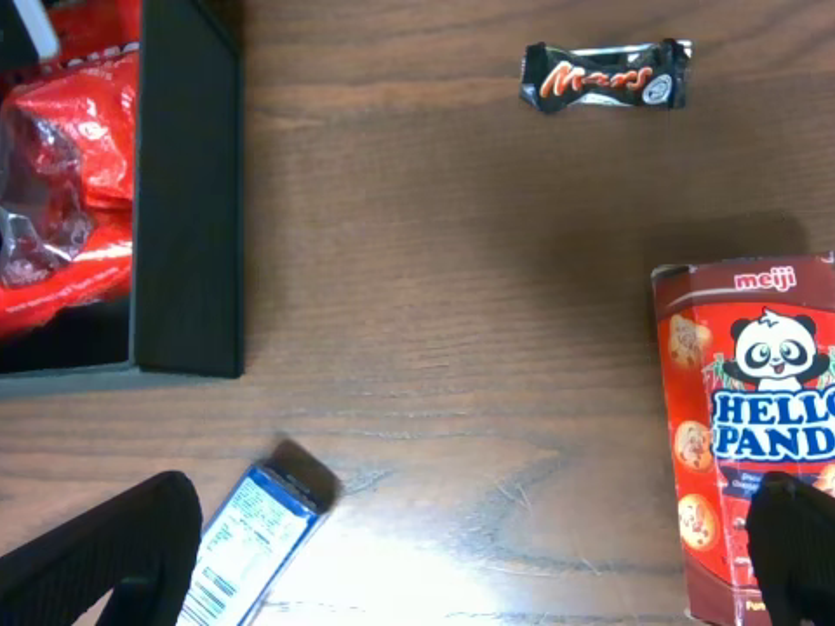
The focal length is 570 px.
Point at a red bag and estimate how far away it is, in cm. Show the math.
Pixel: (65, 173)
Edges: (58, 309), (69, 71)
Span in the image = sqrt((69 - 58)^2 + (309 - 71)^2) = 238 px
Physical span: about 10.9 cm
Distance from the camera = focal length * physical span / span in the image = 570 * 10.9 / 238 = 26.1 cm
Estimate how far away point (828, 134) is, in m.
0.280
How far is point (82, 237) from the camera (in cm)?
25.2
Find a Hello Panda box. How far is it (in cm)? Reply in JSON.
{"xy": [757, 379], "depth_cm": 22.0}
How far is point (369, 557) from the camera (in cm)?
26.0
